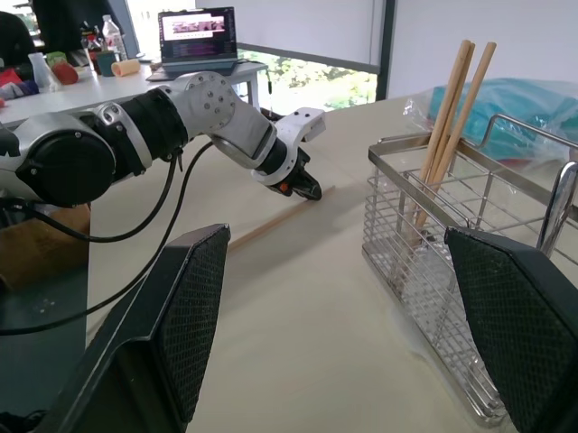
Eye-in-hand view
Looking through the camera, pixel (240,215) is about 483 mm away.
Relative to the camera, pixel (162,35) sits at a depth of 1419 mm.
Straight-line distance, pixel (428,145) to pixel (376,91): 971 mm.
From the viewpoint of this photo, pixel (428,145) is 329 mm away.
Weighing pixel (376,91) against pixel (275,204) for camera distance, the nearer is pixel (275,204).
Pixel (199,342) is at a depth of 74 mm.
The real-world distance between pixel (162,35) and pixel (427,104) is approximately 1207 mm.
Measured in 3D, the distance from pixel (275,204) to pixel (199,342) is 431 mm.
